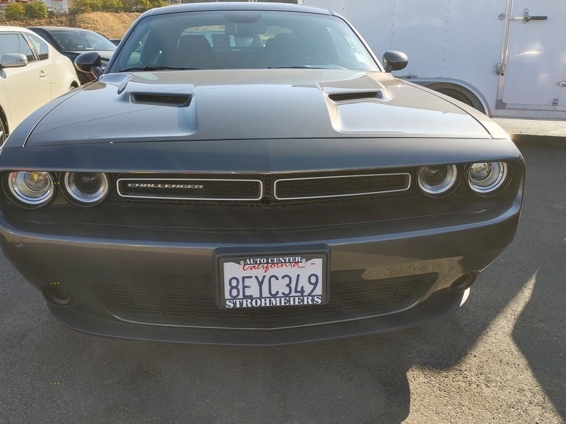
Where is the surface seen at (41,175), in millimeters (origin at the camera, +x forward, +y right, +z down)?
(1691, -835, -128)

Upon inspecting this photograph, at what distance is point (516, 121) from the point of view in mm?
8007

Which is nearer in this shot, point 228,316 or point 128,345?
point 228,316

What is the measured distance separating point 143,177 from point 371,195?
0.77 m

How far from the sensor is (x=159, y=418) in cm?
180

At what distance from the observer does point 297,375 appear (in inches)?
80.4

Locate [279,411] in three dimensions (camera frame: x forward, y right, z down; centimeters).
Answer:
(184, -1, 73)

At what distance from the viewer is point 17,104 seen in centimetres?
528

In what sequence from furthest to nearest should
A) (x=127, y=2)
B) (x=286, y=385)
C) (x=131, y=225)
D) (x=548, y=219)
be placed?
(x=127, y=2) → (x=548, y=219) → (x=286, y=385) → (x=131, y=225)

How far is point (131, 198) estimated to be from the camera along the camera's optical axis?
5.51ft

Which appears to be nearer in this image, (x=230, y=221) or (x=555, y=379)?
(x=230, y=221)

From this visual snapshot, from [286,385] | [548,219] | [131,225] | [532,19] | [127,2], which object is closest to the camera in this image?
[131,225]

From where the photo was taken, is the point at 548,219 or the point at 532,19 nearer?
the point at 548,219

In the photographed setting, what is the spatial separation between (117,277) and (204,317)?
1.10 feet

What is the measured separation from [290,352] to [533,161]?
4.44 metres

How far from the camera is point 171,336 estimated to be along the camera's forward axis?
5.69 feet

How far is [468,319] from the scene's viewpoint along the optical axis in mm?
2488

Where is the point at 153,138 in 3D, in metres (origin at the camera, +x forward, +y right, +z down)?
(1.63, -0.43, -0.24)

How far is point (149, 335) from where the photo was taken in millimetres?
1749

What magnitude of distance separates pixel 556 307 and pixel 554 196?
83.2 inches

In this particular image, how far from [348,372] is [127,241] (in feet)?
3.51

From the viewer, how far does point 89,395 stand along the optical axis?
190 centimetres

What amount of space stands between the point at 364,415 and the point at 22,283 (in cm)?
200
